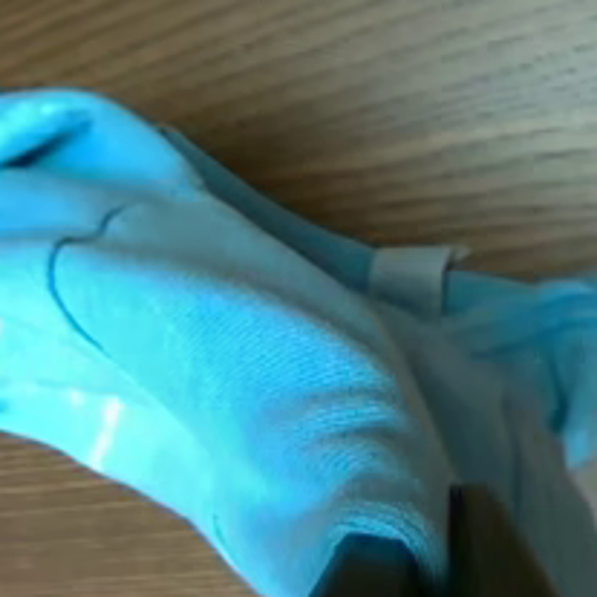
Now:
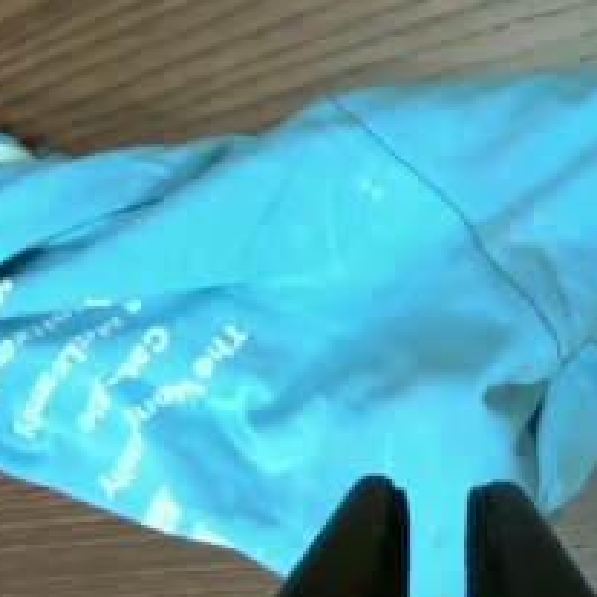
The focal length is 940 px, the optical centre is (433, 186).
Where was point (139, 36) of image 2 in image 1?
out of view
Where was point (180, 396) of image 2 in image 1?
moved
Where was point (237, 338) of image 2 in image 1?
moved
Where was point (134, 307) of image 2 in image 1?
moved
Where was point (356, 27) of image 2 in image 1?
out of view
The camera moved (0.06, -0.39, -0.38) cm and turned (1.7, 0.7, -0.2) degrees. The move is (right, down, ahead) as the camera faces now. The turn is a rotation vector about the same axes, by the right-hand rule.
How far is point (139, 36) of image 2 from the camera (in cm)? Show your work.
In image 1: out of view, so can't triangulate
Depth ≈ 35.7 cm
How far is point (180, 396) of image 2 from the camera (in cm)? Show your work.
In image 1: it moved, so can't triangulate
Depth ≈ 33.3 cm
